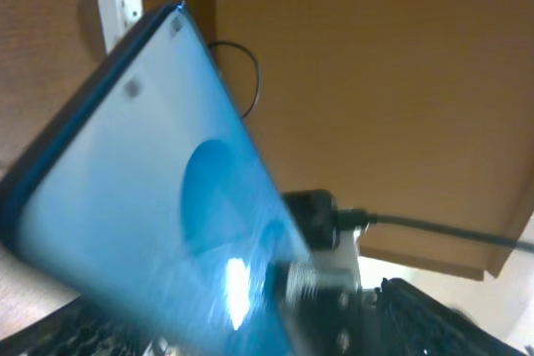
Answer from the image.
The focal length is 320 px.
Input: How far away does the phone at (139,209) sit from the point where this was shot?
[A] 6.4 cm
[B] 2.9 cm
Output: [A] 6.4 cm
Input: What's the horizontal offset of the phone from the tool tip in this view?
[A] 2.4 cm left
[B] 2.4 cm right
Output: [A] 2.4 cm left
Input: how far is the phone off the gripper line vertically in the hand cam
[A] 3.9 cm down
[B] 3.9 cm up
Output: [B] 3.9 cm up
